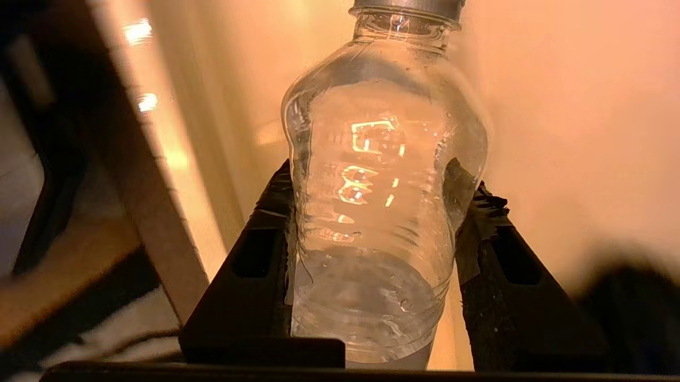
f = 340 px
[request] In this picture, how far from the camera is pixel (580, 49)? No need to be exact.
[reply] Its depth is about 8in.
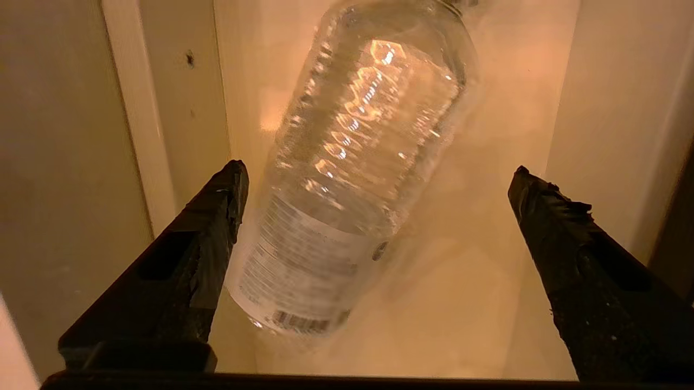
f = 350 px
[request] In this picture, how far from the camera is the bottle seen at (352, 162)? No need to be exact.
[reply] Its depth is about 5in.
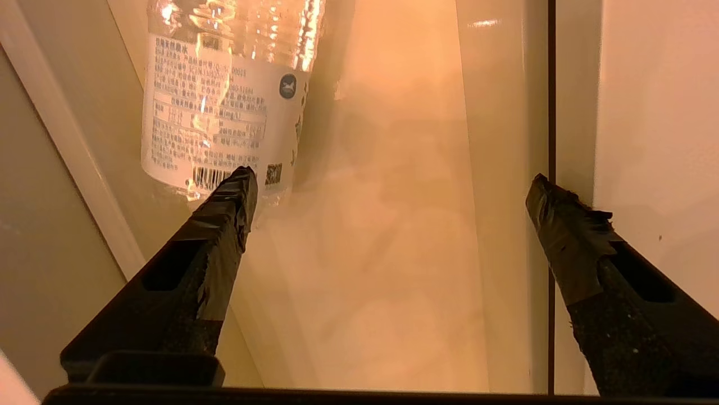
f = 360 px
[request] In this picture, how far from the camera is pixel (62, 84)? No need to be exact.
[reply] Its depth is about 5in.
